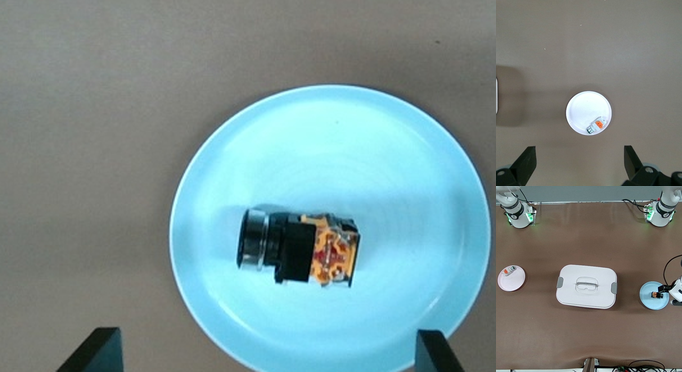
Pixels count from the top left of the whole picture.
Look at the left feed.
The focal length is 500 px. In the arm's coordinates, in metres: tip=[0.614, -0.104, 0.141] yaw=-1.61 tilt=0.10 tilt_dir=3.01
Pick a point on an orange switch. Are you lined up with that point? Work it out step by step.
Orange switch: pixel (303, 249)
Where the gripper would land: (282, 243)
Offset right in the picture ≈ 0.011 m
Offset up in the picture ≈ -0.004 m
Picture right, in the arm's axes = (cos(yaw), sin(yaw)) = (cos(-1.61), sin(-1.61)) = (-0.039, -0.999)
Picture up, in the arm's axes = (-sin(yaw), cos(yaw)) = (0.999, -0.039)
Move = offset right * picture right + offset up * picture up = 0.011 * (-0.039, -0.999) + (-0.004) * (0.999, -0.039) = (-0.004, -0.011) m
Target = tip + move = (0.614, -0.104) + (-0.004, -0.011) = (0.610, -0.115) m
Distance to move = sqrt((-0.004)^2 + (-0.011)^2) = 0.012 m
Lined up (within 0.02 m)? 0.012 < 0.02, so yes
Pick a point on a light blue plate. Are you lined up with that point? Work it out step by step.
Light blue plate: pixel (425, 187)
Where the gripper would land: (282, 243)
Offset right in the picture ≈ 0.084 m
Offset up in the picture ≈ 0.024 m
Picture right, in the arm's axes = (cos(yaw), sin(yaw)) = (cos(-1.61), sin(-1.61)) = (-0.039, -0.999)
Picture up, in the arm's axes = (-sin(yaw), cos(yaw)) = (0.999, -0.039)
Move = offset right * picture right + offset up * picture up = 0.084 * (-0.039, -0.999) + 0.024 * (0.999, -0.039) = (0.021, -0.085) m
Target = tip + move = (0.614, -0.104) + (0.021, -0.085) = (0.635, -0.189) m
Distance to move = sqrt(0.021^2 + (-0.085)^2) = 0.088 m
Lined up (within 0.02 m)? 0.088 >= 0.02, so no
